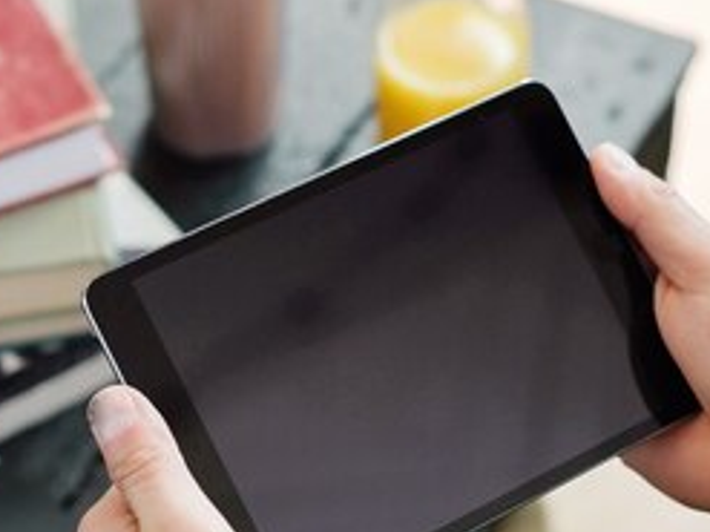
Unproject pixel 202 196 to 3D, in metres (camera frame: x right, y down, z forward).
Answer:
(-0.10, -0.04, 1.03)

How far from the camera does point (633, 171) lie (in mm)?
820

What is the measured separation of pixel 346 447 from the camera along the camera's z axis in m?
0.79

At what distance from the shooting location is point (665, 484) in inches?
35.4

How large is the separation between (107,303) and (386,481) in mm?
163

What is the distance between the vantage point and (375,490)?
0.79 metres

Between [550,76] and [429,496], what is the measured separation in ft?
1.27

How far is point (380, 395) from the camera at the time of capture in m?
0.80

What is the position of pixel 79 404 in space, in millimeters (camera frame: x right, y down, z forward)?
(-160, 80, 939)

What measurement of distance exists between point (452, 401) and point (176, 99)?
0.30m

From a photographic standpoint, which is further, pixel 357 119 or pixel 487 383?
pixel 357 119

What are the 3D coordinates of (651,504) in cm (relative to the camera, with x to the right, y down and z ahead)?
(26, 21, 145)

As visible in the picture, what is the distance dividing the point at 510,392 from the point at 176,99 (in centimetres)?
31

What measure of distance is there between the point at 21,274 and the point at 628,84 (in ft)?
1.43

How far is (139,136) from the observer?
3.46 feet

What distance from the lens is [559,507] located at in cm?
145

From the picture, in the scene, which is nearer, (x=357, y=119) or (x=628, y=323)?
(x=628, y=323)

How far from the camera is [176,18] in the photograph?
0.95 meters

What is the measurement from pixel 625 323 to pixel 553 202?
71mm

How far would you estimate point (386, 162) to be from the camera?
2.63ft

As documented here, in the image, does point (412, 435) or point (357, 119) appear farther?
point (357, 119)
